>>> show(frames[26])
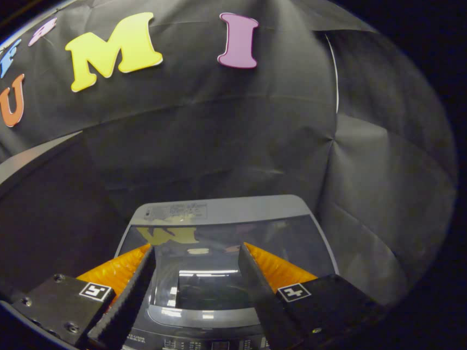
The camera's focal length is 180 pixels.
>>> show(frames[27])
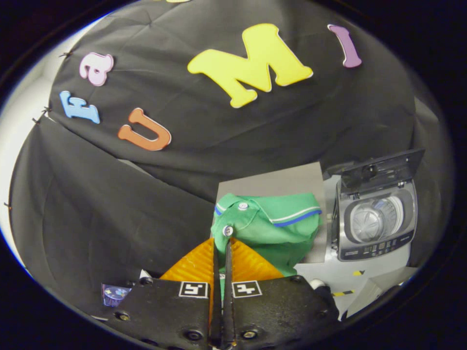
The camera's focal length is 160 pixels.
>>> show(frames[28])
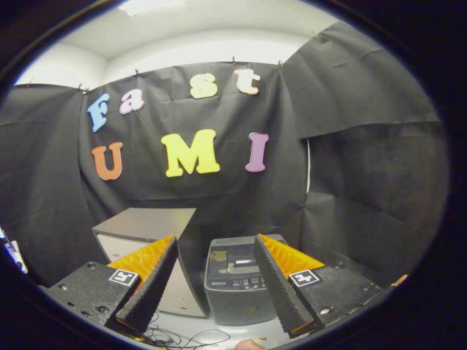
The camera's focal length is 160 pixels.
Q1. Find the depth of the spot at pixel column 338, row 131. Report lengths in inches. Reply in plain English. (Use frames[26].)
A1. Roughly 21.1 in.

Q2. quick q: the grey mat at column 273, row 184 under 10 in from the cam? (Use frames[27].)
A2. Nope.

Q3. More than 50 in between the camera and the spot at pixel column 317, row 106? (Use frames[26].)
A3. Nope.

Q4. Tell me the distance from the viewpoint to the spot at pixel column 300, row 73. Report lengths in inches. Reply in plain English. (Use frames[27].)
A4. The camera is 15.3 in from the spot at pixel column 300, row 73.

